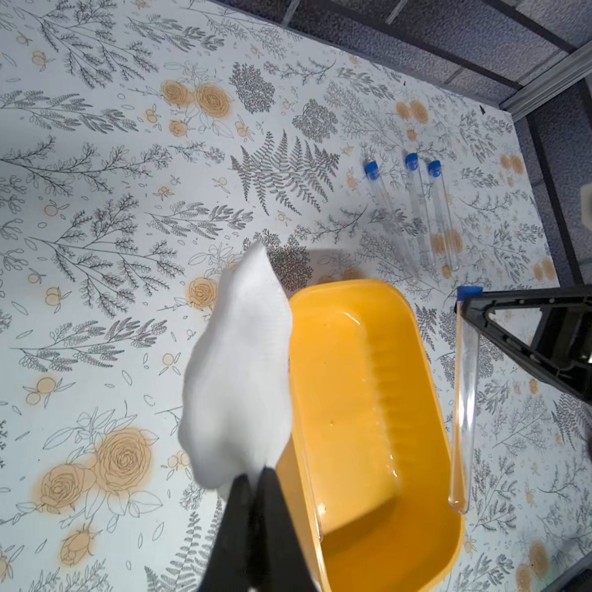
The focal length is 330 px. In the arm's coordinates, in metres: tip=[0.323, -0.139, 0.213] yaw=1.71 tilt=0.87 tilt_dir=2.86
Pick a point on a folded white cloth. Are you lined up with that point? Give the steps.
Folded white cloth: at (235, 379)
Where the gripper would land, going straight down: (144, 432)
Gap right in the picture ≈ -0.006 m (measured in the arm's xy plane; from this camera angle, the point appears right of the landing spot)
Gap up in the picture ≈ 0.026 m
Picture right, in the arm's axes = (cos(yaw), sin(yaw)) = (cos(1.71), sin(1.71)) = (-0.139, 0.990)
Picture up, in the arm's axes = (-sin(yaw), cos(yaw)) = (-0.990, -0.139)
Move = gap right × picture right + gap up × picture up = -0.006 × (-0.139, 0.990) + 0.026 × (-0.990, -0.139) = (-0.025, -0.010) m
Target = tip + move = (0.323, -0.139) + (-0.025, -0.010) = (0.298, -0.149) m
Distance to move = √((-0.025)² + (-0.010)²) = 0.027 m
Lined up (within 0.02 m)? 0.027 ≥ 0.02, so no
